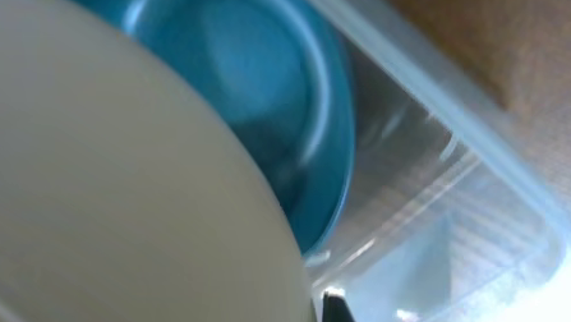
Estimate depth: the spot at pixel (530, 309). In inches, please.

Its depth is about 8.4 in.

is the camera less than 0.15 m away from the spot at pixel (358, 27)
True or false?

false

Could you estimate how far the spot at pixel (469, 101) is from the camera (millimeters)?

It's roughly 185 mm from the lens.

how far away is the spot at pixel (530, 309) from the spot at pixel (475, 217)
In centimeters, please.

About 6.1 cm, straight-line.

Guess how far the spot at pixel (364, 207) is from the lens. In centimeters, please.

22.8 cm or so.

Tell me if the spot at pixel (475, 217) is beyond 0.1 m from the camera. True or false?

true

